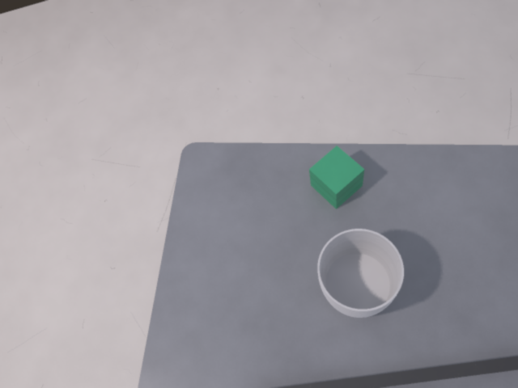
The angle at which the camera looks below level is 64°.
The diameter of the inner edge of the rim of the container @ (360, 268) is 5.4 centimetres.
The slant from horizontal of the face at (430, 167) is 0°.
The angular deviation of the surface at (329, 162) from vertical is 90°.
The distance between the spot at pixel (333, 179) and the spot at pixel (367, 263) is 6.9 centimetres.
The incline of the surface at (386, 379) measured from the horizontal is 0°.
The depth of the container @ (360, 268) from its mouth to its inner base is 4.3 centimetres.
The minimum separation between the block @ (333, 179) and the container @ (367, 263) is 3.6 centimetres.
